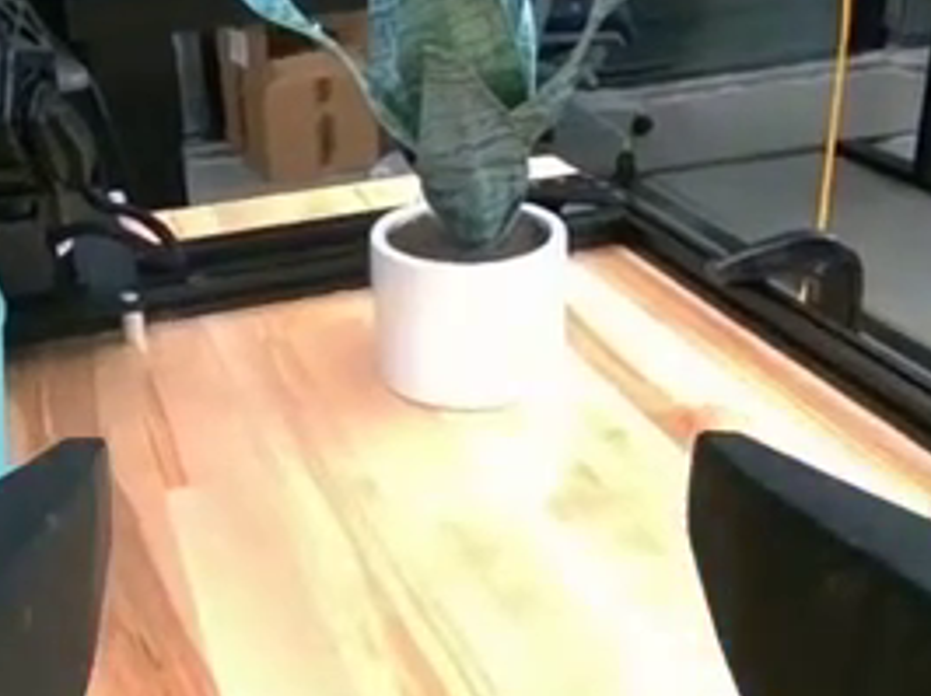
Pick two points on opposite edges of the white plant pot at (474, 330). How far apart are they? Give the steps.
Real size ≈ 8.9 cm
Edge pixels: (376, 306), (565, 306)
Apparent size = 565 - 376 = 189 px
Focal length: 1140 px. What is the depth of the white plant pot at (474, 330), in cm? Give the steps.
Distance from the camera = focal length × real size / apparent size = 1140 × 8.9 / 189 = 53.7 cm
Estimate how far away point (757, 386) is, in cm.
53.9
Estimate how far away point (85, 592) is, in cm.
9.6
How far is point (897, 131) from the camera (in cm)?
338.6
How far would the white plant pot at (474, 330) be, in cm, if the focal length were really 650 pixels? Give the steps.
Distance from the camera = focal length × real size / apparent size = 650 × 8.9 / 189 = 30.6 cm
